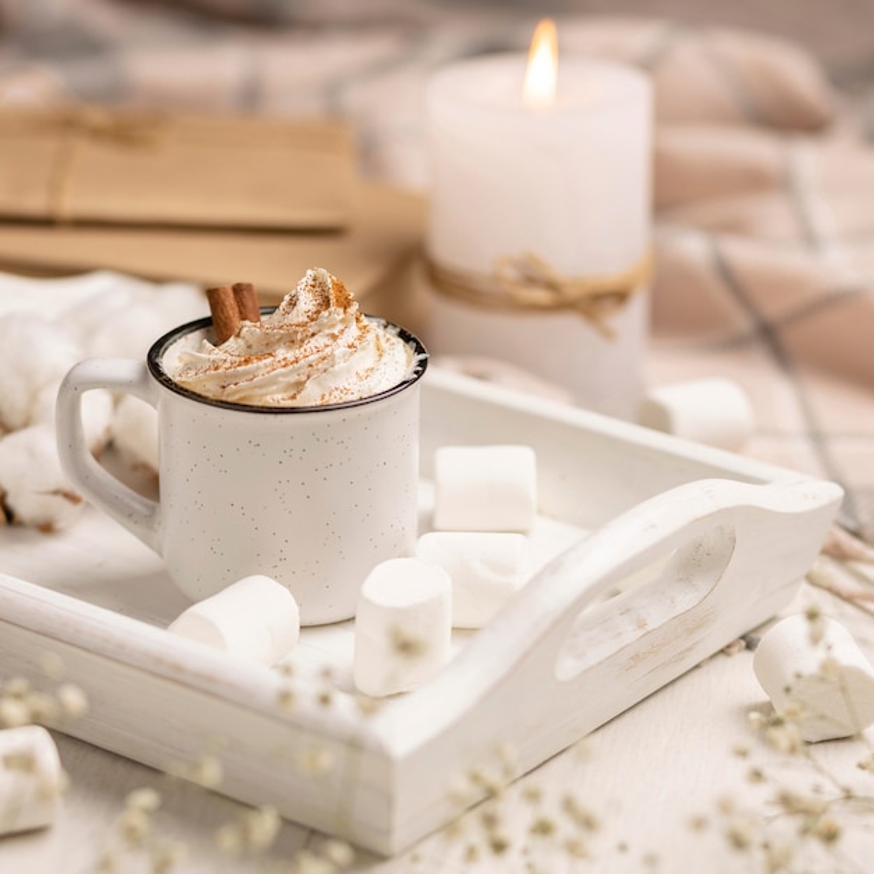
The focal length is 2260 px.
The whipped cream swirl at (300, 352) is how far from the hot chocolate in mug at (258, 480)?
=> 0.037m
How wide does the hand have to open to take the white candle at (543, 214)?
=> 0.086m
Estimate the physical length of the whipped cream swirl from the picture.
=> 0.064m
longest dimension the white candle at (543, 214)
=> 0.137m
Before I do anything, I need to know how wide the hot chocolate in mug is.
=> 0.102m
